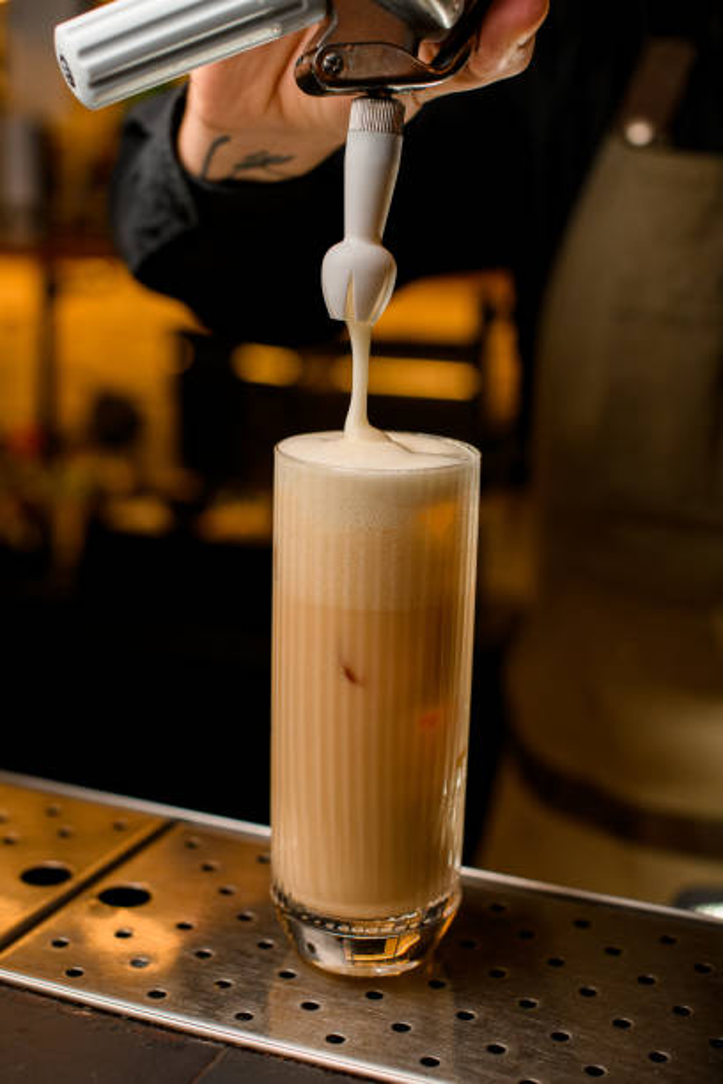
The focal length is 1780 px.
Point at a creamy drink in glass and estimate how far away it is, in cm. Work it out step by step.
Pixel: (373, 689)
Edge pixels: (362, 328), (367, 971)
Span in the image = √((367 - 362)² + (971 - 328)²) = 643 px
True span ≈ 19.9 cm
Distance from the camera = focal length · true span / span in the image = 1780 · 19.9 / 643 = 55.1 cm
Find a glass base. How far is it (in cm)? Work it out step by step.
Pixel: (365, 937)
Edge pixels: (289, 937), (442, 936)
Span in the image = √((442 - 289)² + (937 - 936)²) = 153 px
True span ≈ 4.8 cm
Distance from the camera = focal length · true span / span in the image = 1780 · 4.8 / 153 = 55.8 cm
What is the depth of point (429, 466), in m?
0.529
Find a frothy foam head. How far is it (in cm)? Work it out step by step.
Pixel: (376, 450)
Edge pixels: (279, 449), (475, 454)
Span in the image = √((475 - 279)² + (454 - 449)²) = 196 px
True span ≈ 6.0 cm
Distance from the camera = focal length · true span / span in the image = 1780 · 6.0 / 196 = 54.5 cm
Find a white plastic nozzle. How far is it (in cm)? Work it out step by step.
Pixel: (365, 215)
Edge pixels: (353, 319), (380, 98)
Span in the image = √((380 - 353)² + (319 - 98)²) = 223 px
True span ≈ 6.4 cm
Distance from the camera = focal length · true span / span in the image = 1780 · 6.4 / 223 = 51.1 cm
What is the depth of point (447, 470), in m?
0.530
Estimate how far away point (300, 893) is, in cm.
56.6
